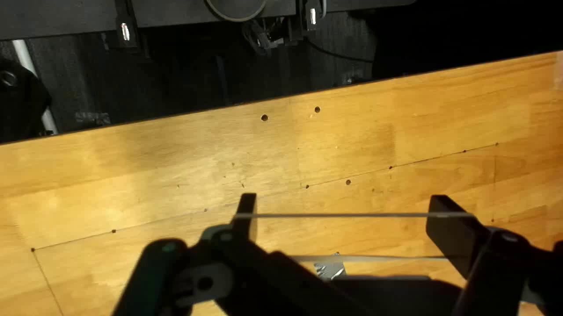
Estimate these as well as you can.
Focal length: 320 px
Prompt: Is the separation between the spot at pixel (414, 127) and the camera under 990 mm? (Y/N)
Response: Y

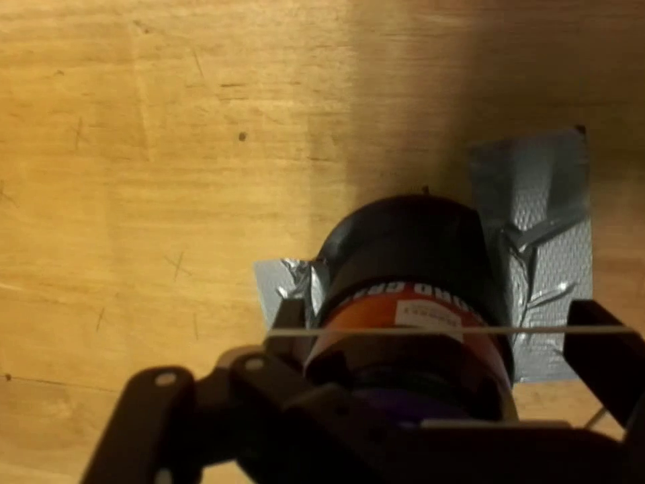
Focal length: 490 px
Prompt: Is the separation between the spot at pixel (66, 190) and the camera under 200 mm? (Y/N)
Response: N

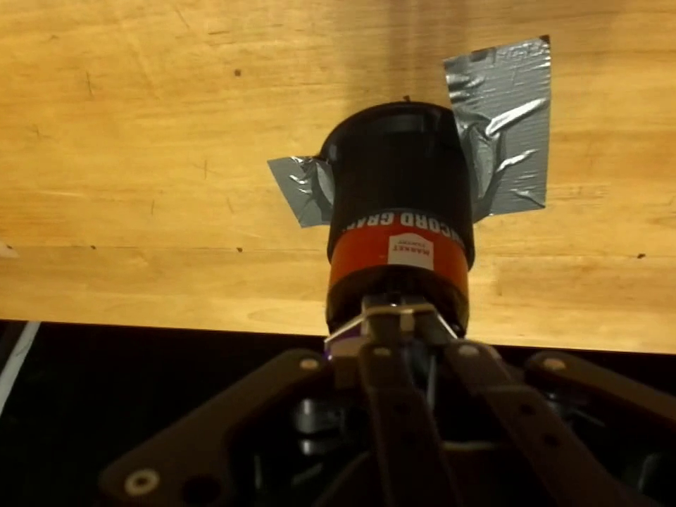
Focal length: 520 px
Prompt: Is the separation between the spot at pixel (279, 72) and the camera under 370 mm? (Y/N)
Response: Y

